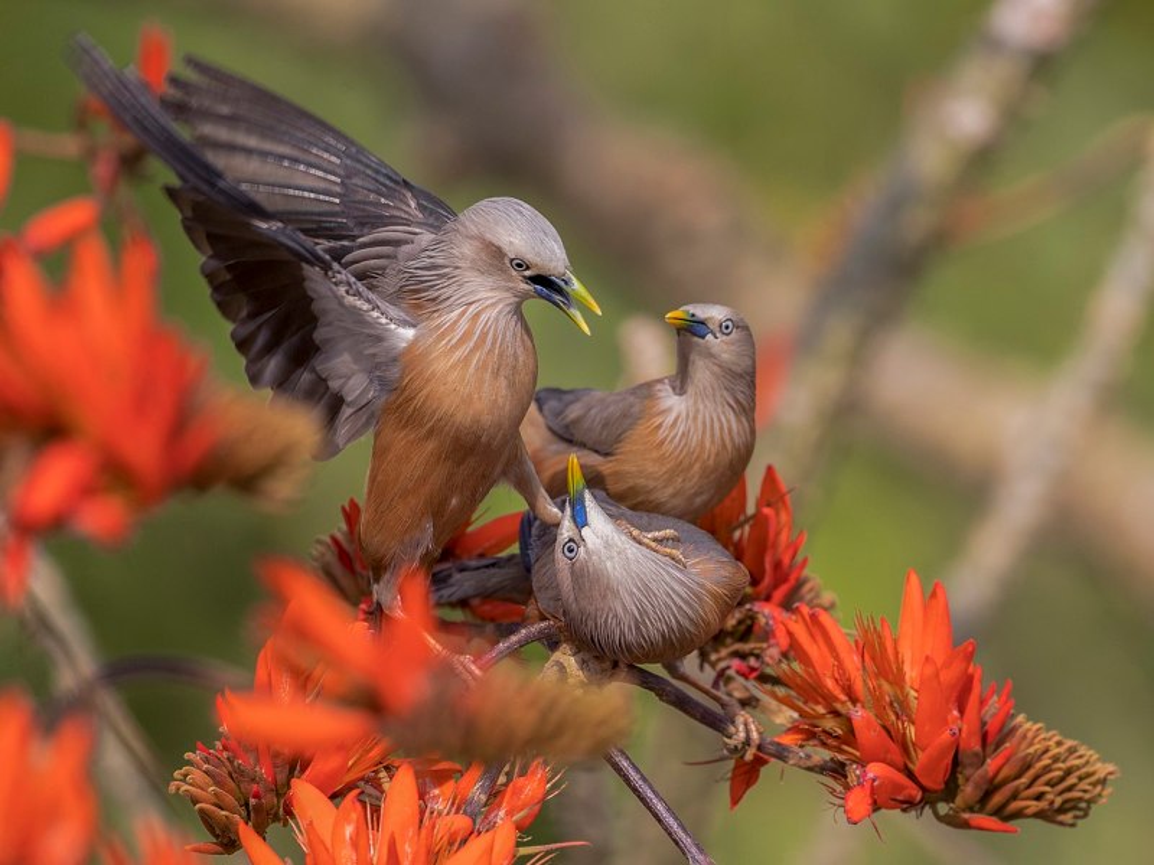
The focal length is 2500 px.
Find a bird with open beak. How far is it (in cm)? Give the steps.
Location: (359, 297)
Edges: (82, 38), (554, 522)
Size in pixels = √((554 − 82)² + (522 − 38)²) = 676 px
Physical size ≈ 18.5 cm
Depth = focal length × physical size / size in pixels = 2500 × 18.5 / 676 = 68.4 cm
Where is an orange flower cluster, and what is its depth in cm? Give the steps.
Location: (404, 685)
Edges: (225, 694), (623, 731)
Size in pixels = √((623 − 225)² + (731 − 694)²) = 400 px
Physical size ≈ 8.8 cm
Depth = focal length × physical size / size in pixels = 2500 × 8.8 / 400 = 55.0 cm
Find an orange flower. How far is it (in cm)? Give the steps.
Location: (926, 722)
Edges: (791, 648), (1088, 812)
Size in pixels = √((1088 − 791)² + (812 − 648)²) = 339 px
Physical size ≈ 8.9 cm
Depth = focal length × physical size / size in pixels = 2500 × 8.9 / 339 = 65.6 cm
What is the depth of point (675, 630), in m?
0.65
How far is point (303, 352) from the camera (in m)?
0.69
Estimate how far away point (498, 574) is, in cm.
71.4
